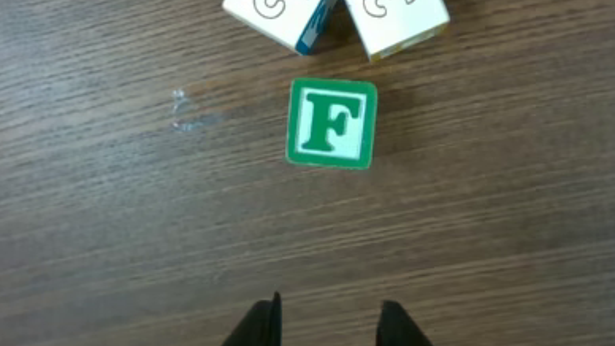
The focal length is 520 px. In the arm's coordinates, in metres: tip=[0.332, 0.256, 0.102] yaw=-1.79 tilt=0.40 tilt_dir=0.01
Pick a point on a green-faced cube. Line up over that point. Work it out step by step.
Green-faced cube: pixel (330, 123)
Where the gripper would land: (356, 213)
Offset right in the image ~ -0.008 m
Offset up in the image ~ 0.036 m
Image right, in the arm's axes = (cos(yaw), sin(yaw)) = (cos(-1.79), sin(-1.79)) = (-0.217, -0.976)
Image up, in the arm's axes = (-sin(yaw), cos(yaw)) = (0.976, -0.217)
Move = offset right * image right + offset up * image up = -0.008 * (-0.217, -0.976) + 0.036 * (0.976, -0.217) = (0.037, 0.000) m
New position = tip + move = (0.332, 0.256) + (0.037, 0.000) = (0.369, 0.256) m
Length of the move = sqrt(0.037**2 + 0.000**2) = 0.037 m
Already lined up (within 0.02 m)? 0.037 >= 0.02, so no
